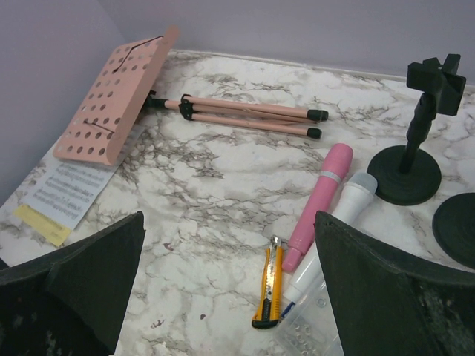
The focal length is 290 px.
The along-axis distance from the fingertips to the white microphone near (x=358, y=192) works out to 194 mm.
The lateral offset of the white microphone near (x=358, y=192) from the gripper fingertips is 192 mm right.
